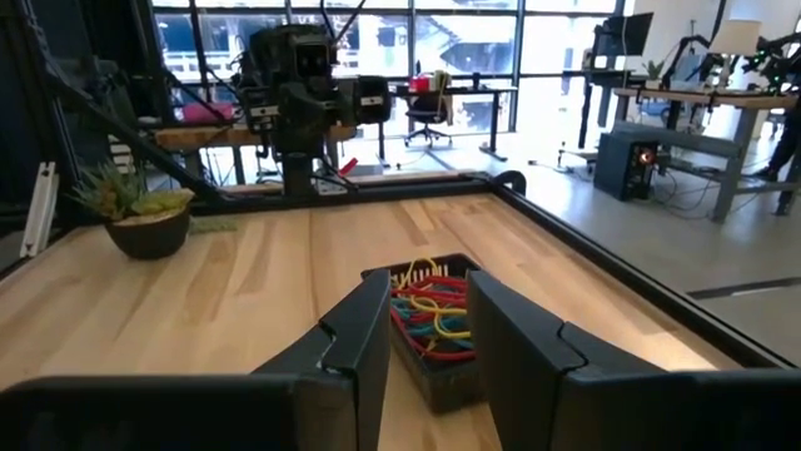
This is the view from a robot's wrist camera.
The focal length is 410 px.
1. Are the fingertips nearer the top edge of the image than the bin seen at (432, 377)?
Yes
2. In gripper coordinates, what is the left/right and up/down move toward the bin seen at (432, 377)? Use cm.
Right 1.2 cm; down 14.1 cm
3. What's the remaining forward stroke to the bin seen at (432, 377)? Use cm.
About 12.8 cm
